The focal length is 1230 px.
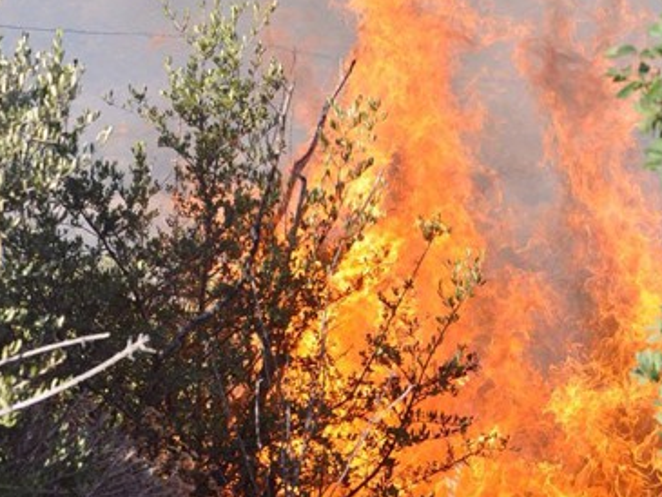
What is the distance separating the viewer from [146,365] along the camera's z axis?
39.2 ft

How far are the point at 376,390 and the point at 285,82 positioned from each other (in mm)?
3409

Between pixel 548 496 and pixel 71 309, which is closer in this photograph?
pixel 71 309

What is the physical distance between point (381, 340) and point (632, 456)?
44.9ft

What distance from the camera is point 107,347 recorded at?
11.4 metres

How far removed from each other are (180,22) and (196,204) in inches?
73.6

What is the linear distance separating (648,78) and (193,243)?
6.81 meters

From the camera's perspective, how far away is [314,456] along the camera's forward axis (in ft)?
42.7

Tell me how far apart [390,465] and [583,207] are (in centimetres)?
2317

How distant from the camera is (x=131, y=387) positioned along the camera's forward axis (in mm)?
11978

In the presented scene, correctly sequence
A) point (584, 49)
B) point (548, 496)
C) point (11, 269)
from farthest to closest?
point (584, 49)
point (548, 496)
point (11, 269)

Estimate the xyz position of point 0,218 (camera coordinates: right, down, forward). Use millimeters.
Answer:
(-2197, -202, 8424)

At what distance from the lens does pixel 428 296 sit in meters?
31.7

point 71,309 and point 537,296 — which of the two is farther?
point 537,296

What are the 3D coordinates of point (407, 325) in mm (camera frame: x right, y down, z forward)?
(836, 844, 13506)

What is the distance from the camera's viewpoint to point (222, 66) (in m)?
12.6

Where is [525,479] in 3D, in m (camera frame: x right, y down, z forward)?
(3.99, 4.76, 25.28)

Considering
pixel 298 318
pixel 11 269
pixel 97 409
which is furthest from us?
pixel 298 318

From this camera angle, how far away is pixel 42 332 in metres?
9.12

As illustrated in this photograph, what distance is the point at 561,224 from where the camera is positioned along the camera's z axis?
3557cm

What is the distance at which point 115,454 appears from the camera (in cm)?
954

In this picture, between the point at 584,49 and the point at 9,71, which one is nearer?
the point at 9,71

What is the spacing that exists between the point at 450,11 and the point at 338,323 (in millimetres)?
18491
